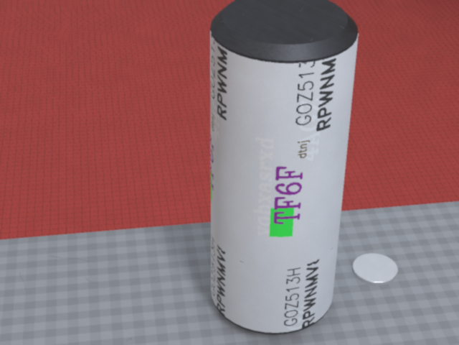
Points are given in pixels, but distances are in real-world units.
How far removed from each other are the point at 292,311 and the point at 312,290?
1.2 cm

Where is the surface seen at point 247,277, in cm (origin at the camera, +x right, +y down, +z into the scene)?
(0.7, 4.2, 36.1)

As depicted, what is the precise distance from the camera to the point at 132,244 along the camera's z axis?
42.9 centimetres

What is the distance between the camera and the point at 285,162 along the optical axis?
1.072ft

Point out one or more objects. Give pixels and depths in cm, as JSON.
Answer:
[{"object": "coin", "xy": [375, 269], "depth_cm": 41.3}]

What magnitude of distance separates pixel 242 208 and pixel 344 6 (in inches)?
77.12

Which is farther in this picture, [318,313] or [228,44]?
[318,313]

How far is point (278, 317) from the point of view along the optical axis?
36.9cm

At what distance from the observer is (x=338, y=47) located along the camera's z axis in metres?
0.310

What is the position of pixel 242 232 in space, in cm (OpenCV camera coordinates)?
(0.5, 2.3, 35.0)

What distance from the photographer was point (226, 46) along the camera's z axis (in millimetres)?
312

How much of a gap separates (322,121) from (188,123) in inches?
57.30

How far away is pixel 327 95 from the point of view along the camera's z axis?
0.317 metres

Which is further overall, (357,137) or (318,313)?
(357,137)

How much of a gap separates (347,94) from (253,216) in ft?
0.191

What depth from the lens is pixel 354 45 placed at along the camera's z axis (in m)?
0.319

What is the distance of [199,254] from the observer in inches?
16.66

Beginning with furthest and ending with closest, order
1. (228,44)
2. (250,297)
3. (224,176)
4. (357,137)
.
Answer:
(357,137), (250,297), (224,176), (228,44)
